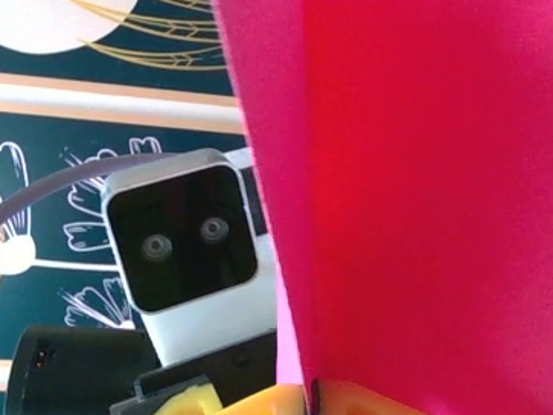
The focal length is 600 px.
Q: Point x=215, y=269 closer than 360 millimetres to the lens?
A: Yes.
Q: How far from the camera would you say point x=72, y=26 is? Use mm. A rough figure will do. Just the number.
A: 663
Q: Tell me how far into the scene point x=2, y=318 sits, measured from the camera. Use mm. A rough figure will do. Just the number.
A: 730
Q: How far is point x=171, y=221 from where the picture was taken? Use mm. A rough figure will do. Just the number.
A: 187
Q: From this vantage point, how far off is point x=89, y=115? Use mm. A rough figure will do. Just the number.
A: 687
